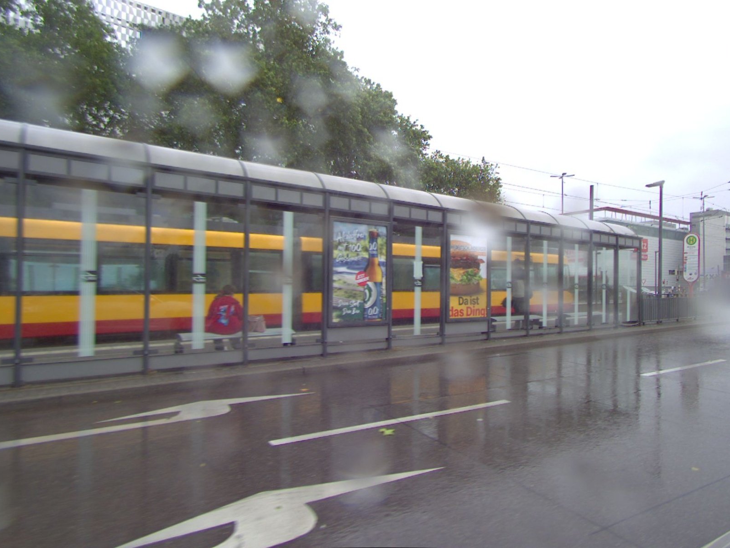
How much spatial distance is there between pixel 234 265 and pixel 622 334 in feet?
32.3

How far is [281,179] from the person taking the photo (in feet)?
24.5

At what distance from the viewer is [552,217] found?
457 inches

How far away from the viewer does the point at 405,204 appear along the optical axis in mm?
8805

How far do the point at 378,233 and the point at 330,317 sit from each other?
1.77 m

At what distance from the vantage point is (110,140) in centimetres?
638

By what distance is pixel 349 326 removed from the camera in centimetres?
811

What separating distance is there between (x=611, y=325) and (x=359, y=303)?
8.40 metres

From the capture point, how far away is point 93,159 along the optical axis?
6035 mm

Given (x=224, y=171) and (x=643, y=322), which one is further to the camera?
(x=643, y=322)

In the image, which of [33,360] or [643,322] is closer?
[33,360]

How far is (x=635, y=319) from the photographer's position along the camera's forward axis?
13765 millimetres

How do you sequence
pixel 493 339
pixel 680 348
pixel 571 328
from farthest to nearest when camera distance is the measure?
pixel 680 348 → pixel 571 328 → pixel 493 339

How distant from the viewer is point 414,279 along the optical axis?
8.96 metres

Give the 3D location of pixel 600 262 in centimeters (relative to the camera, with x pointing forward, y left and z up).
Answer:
(1265, -677, 32)

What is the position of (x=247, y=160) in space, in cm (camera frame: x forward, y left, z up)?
(756, 195, 181)

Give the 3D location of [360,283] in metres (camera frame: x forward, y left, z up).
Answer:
(8.20, 0.09, -0.17)

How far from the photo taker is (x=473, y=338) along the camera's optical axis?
9.66 metres

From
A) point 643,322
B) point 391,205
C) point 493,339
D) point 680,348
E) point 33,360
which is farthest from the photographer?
point 680,348

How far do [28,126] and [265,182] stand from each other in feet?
9.90

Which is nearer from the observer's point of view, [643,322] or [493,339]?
[493,339]

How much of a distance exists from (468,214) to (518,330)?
3133 mm

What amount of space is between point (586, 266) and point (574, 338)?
8.39 feet
